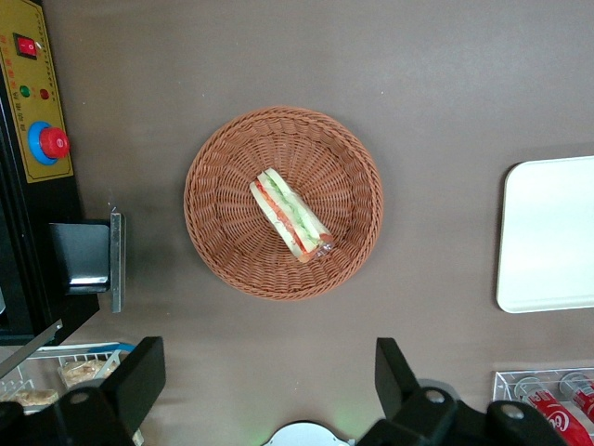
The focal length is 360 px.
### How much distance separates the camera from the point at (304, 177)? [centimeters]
The camera is 55.2 cm from the point at (304, 177).

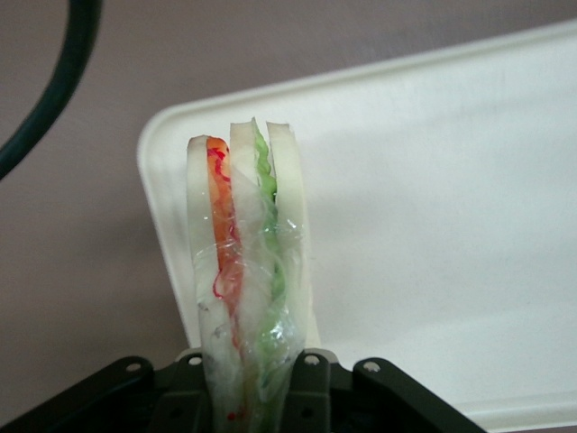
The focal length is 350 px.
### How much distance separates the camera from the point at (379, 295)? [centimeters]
The camera is 24.6 cm from the point at (379, 295).

